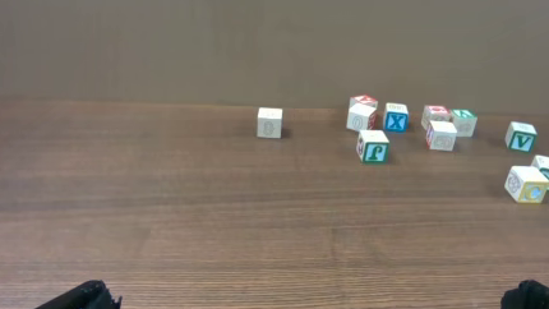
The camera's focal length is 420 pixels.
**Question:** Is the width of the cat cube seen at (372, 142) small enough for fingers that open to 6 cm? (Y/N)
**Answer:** Y

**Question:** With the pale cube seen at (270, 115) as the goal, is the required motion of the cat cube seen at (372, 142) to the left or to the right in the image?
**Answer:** left

